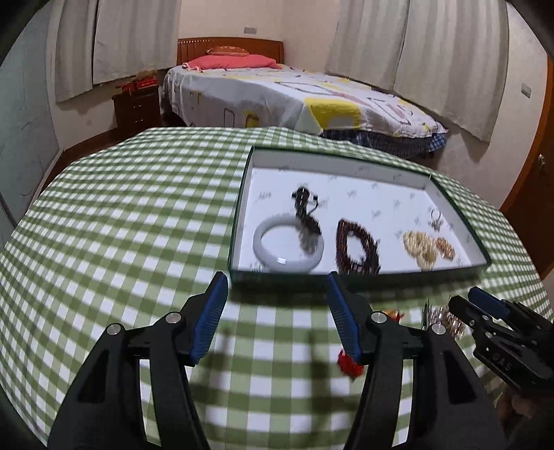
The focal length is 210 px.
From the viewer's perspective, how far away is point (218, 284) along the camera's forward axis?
10.3cm

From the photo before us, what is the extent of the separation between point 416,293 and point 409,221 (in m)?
0.121

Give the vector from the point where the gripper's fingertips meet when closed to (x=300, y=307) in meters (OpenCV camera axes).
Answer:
(0.019, 0.034, 0.035)

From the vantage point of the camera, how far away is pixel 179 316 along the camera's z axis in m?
0.073

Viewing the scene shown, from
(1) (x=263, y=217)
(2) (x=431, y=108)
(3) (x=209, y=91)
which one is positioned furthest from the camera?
(2) (x=431, y=108)

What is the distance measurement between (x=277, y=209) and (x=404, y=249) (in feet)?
0.526

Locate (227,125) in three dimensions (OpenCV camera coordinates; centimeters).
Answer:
(-20.3, -40.2, 79.6)

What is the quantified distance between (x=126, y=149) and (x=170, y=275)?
1.141ft

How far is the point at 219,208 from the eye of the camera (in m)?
0.242

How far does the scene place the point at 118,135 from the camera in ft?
4.798

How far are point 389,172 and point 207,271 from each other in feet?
1.032

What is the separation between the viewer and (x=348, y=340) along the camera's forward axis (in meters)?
0.073

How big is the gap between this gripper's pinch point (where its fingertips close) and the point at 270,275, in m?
0.018

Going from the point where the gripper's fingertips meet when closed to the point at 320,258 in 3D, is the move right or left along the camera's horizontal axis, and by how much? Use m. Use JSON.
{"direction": "right", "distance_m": 0.042}

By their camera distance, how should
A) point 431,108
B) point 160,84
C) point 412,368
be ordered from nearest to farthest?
1. point 412,368
2. point 431,108
3. point 160,84

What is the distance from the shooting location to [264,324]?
0.499 ft

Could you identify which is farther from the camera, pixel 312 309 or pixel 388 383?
pixel 312 309

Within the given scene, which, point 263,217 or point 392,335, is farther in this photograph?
point 263,217

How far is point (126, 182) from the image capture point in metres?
0.267

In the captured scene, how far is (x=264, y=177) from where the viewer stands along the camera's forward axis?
29.5cm

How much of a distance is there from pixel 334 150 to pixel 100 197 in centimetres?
40.5

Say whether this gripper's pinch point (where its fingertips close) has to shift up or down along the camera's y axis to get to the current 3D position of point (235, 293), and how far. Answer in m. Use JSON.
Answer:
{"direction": "down", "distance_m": 0.023}

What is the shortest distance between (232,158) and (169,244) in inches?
7.57

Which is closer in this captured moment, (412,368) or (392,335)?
(392,335)

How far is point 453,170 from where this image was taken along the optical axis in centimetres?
121.3

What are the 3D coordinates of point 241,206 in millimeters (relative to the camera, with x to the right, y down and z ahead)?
(-35, -17, 209)

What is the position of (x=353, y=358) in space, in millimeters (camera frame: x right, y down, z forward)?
(28, 50, 64)
